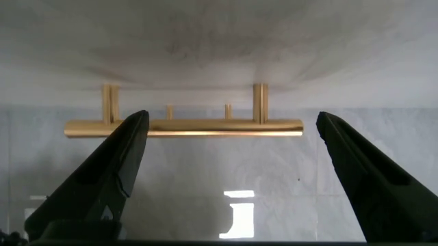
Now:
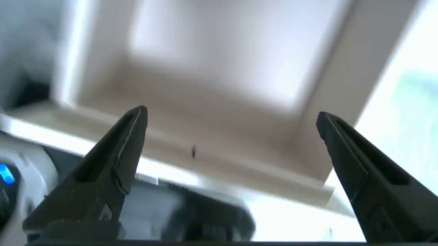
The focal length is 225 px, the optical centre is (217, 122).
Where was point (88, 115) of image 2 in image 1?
out of view
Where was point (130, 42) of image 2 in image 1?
out of view
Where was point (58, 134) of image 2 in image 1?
out of view
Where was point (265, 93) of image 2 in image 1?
out of view
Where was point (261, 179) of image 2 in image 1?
out of view
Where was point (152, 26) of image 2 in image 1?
out of view
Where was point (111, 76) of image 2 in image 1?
out of view
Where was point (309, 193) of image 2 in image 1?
out of view
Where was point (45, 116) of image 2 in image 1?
out of view
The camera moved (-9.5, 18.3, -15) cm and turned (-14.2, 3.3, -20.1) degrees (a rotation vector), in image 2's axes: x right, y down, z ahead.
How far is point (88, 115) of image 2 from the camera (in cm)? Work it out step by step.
Match in image 1: out of view, so can't triangulate
Depth ≈ 26.6 cm
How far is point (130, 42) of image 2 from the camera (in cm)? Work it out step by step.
Match in image 1: out of view, so can't triangulate
Depth ≈ 36.2 cm
